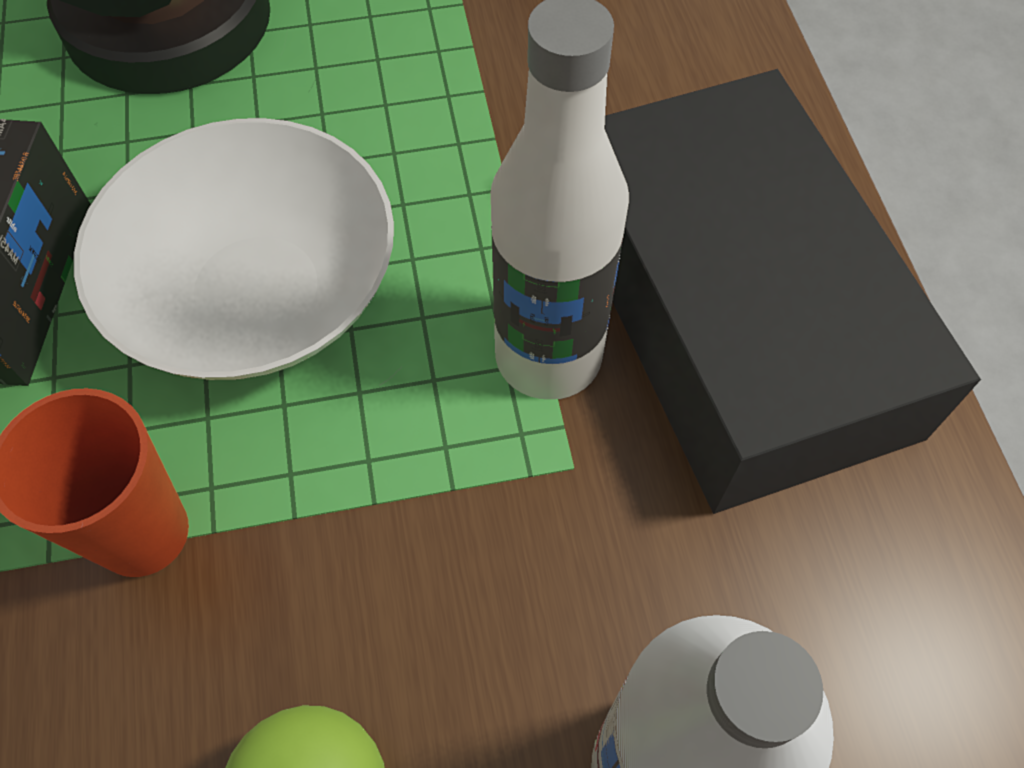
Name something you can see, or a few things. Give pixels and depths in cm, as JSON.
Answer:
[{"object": "bowl", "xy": [234, 248], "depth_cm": 57.5}, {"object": "cup", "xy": [84, 475], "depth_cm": 47.1}]

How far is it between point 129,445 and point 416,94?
30.3 centimetres

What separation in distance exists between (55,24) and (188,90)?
0.089 m

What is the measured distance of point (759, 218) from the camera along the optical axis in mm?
505

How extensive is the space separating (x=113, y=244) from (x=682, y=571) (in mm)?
353

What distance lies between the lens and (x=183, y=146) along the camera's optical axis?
558 millimetres

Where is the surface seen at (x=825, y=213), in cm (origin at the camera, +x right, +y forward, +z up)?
(16.2, 50.6, 8.8)

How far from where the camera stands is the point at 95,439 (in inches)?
18.02

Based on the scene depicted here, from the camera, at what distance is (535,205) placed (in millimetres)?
399

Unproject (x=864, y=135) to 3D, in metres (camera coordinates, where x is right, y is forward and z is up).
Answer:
(0.522, 1.451, 0.368)

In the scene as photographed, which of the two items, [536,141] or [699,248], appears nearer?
[536,141]

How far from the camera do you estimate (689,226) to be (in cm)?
50.3

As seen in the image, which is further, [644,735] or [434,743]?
[434,743]

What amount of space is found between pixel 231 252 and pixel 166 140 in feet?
0.233

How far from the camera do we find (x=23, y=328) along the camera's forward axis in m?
0.526

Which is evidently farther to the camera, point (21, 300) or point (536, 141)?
point (21, 300)

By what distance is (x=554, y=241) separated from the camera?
0.408 metres

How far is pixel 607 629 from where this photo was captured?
18.76 inches
